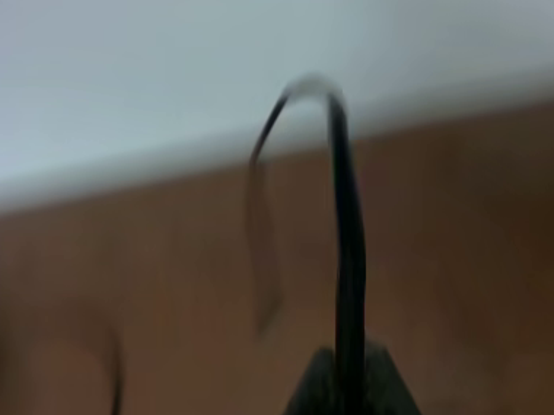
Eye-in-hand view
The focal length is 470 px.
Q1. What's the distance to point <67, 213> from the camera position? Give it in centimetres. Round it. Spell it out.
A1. Sixty-eight centimetres

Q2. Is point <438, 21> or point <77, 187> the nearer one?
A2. Point <438, 21>

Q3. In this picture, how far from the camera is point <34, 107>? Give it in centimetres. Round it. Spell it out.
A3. Fifty-four centimetres

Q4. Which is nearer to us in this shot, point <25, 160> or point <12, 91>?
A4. Point <12, 91>

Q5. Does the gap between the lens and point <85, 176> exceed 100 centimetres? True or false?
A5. False

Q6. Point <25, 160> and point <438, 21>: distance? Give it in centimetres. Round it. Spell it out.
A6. Fifty-one centimetres

